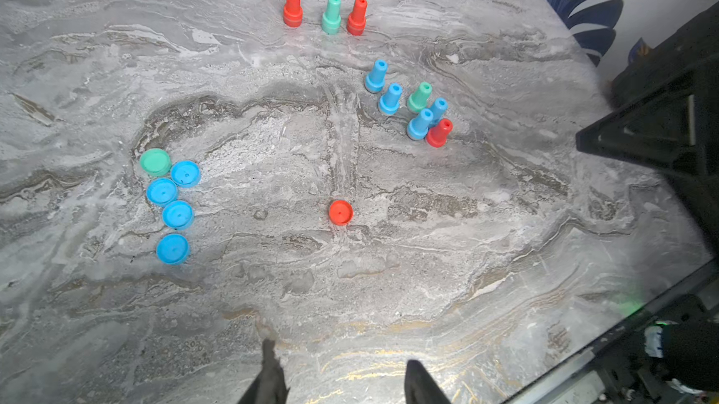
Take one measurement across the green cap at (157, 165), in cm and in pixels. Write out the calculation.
True span ≈ 2.9 cm
Edges: (148, 150), (164, 175)
Span in the image = √((164 − 148)² + (175 − 150)²) = 30 px
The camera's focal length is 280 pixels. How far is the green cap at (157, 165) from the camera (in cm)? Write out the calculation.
Distance = focal length × true span ÷ span in the image = 280 × 2.9 ÷ 30 = 27.1 cm
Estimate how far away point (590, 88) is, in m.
0.479
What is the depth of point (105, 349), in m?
0.226
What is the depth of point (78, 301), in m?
0.232
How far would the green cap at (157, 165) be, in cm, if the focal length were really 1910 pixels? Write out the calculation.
Distance = focal length × true span ÷ span in the image = 1910 × 2.9 ÷ 30 = 184.6 cm
